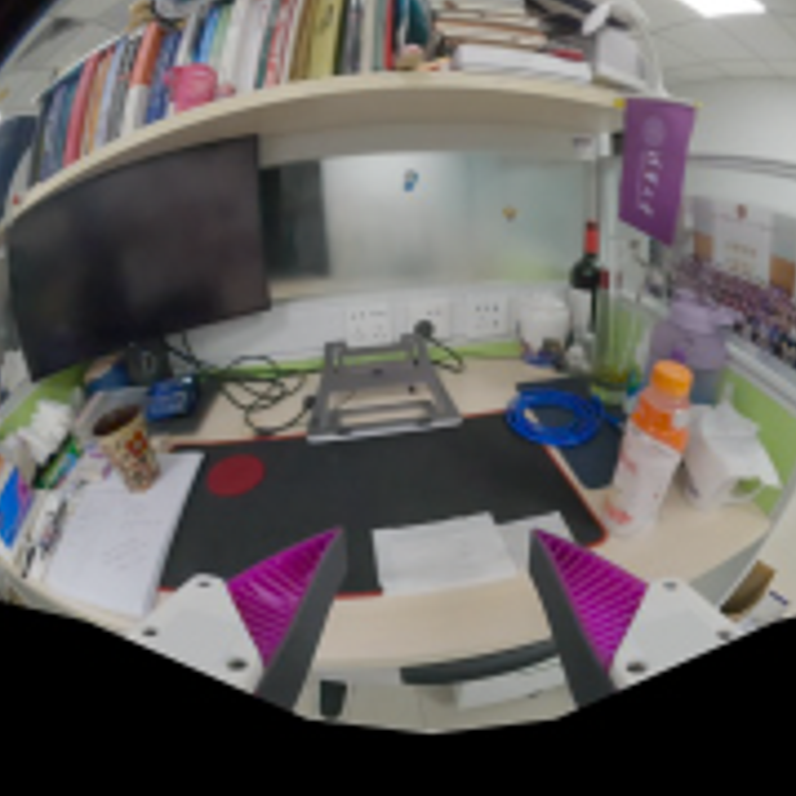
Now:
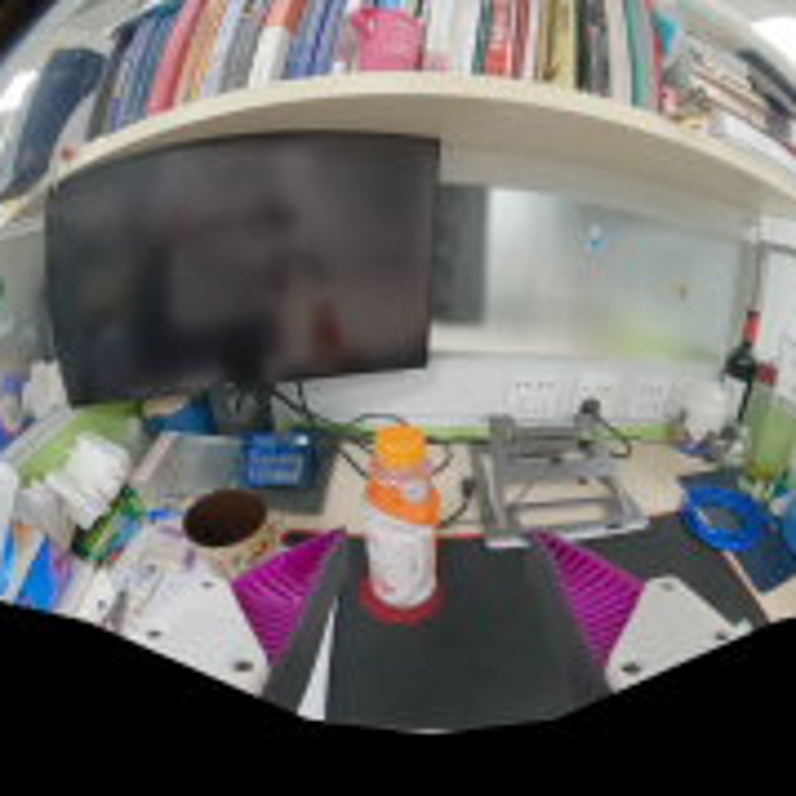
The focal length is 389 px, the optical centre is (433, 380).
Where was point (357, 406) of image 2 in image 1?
[233, 351]
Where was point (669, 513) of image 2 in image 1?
[489, 413]
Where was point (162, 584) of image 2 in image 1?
[88, 492]
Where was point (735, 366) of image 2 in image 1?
[580, 278]
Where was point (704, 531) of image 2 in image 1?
[529, 429]
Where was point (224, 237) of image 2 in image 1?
[118, 239]
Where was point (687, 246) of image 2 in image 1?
[507, 175]
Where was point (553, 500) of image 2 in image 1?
[380, 407]
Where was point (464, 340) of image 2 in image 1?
[306, 285]
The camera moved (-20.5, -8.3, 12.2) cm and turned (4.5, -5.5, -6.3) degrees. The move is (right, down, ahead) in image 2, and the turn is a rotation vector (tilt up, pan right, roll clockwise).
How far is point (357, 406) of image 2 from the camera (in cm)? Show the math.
Same point in image 1: (233, 351)
Lens distortion: too large to triangulate
Depth by eye: about 63.2 cm
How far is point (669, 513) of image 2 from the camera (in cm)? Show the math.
Same point in image 1: (489, 413)
Lens distortion: too large to triangulate
Depth by eye: about 46.7 cm
